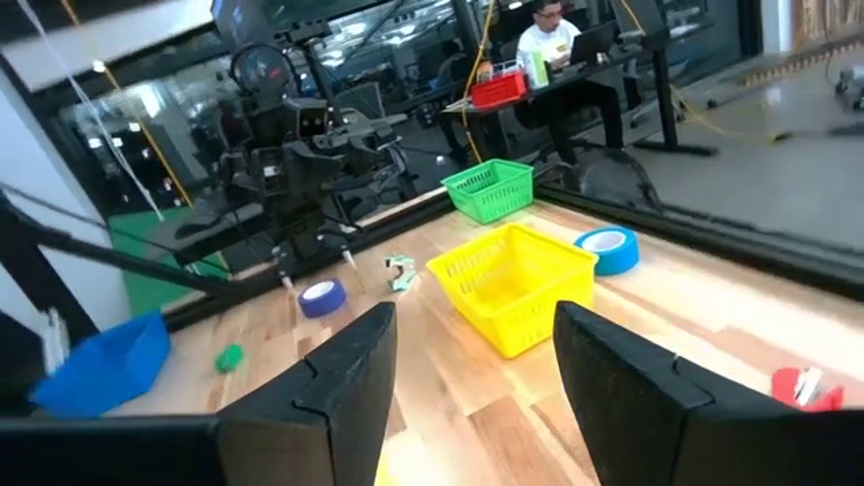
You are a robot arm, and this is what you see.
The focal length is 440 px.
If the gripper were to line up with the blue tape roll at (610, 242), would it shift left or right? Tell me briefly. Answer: I'm going with right.
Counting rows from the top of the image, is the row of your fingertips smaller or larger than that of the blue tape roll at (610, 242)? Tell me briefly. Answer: The row number is larger for the fingertips.
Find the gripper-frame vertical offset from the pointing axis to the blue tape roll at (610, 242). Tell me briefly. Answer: The gripper should go 0.105 metres down.
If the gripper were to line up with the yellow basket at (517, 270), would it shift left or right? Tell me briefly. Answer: I'm going with right.
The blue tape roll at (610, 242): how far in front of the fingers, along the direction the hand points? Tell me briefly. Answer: 0.339 metres or so.
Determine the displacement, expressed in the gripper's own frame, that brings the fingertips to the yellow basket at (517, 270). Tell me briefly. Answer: It's 0.078 metres right, 0.146 metres down and 0.357 metres forward.
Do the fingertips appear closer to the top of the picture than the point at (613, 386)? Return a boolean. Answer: True.
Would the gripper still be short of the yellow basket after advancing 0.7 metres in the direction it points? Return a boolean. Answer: false
